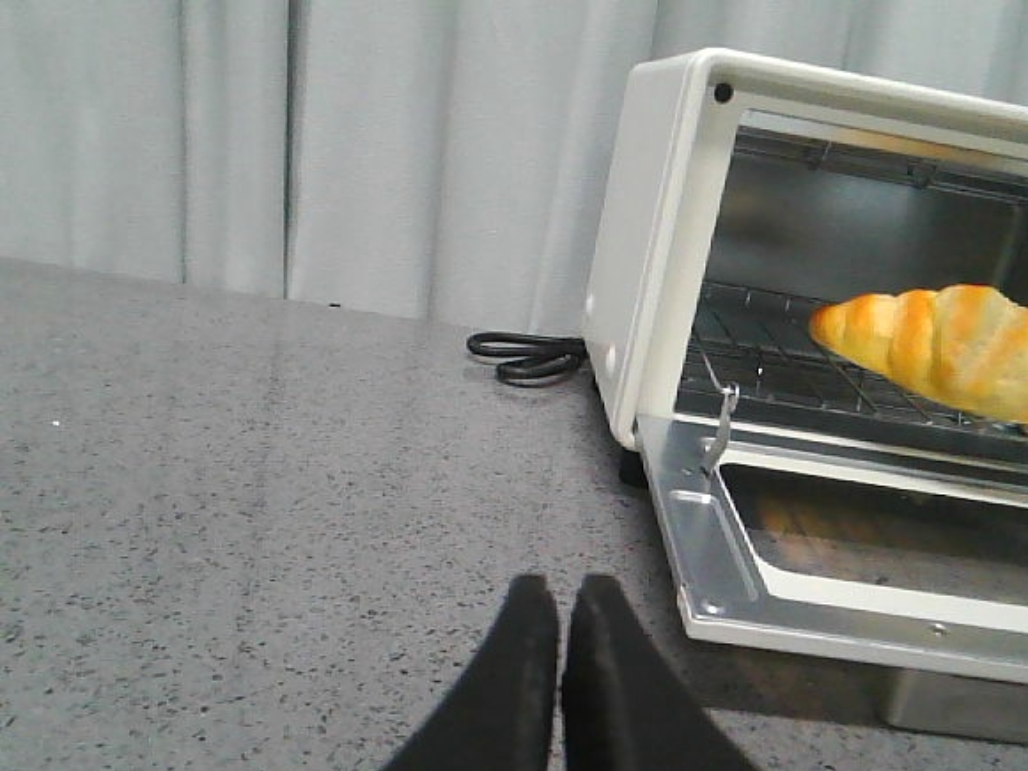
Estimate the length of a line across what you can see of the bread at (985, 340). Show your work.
Actual span ≈ 5.3 cm
Edge pixels: (963, 408), (1001, 295)
Apparent span = √((1001 − 963)² + (408 − 295)²) = 119 px
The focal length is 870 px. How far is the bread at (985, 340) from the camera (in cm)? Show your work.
Distance = focal length × actual span ÷ apparent span = 870 × 5.3 ÷ 119 = 38.7 cm
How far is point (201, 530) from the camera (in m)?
0.332
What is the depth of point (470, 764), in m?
0.071
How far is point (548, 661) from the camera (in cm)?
8.9
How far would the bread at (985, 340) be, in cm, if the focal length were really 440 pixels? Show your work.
Distance = focal length × actual span ÷ apparent span = 440 × 5.3 ÷ 119 = 19.6 cm
